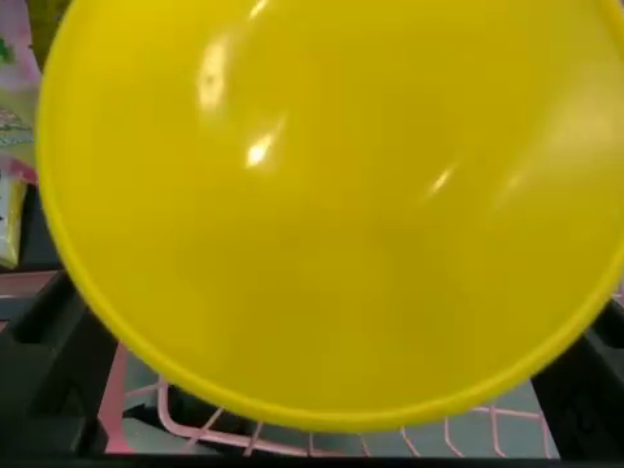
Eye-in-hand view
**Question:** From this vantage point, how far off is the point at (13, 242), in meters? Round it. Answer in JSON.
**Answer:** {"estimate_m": 0.39}

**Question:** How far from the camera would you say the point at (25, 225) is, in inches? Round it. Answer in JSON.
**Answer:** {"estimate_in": 16}

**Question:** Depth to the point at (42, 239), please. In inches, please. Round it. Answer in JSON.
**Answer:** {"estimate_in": 16}

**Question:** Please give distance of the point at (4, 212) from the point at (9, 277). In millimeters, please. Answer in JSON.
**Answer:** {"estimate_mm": 67}

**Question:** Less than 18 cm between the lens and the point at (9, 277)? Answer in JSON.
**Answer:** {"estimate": false}

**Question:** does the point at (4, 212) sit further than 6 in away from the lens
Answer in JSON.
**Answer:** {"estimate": true}

